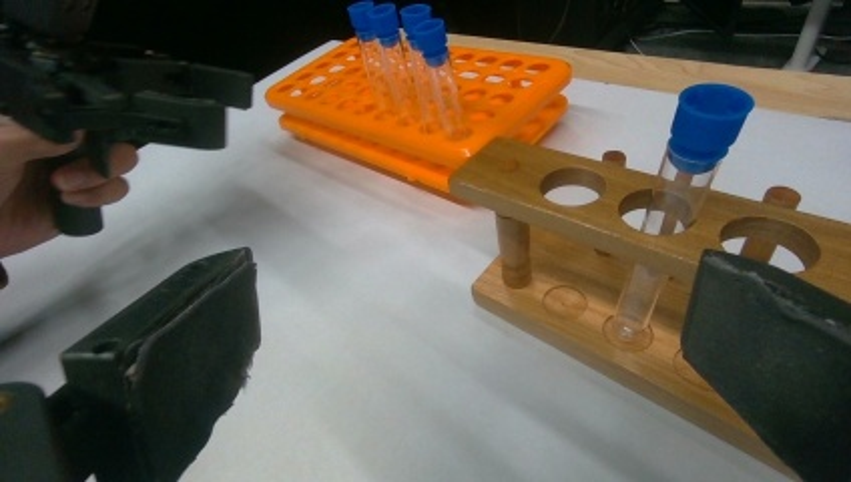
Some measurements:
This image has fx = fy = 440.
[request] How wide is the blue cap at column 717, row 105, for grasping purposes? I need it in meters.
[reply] 0.015 m
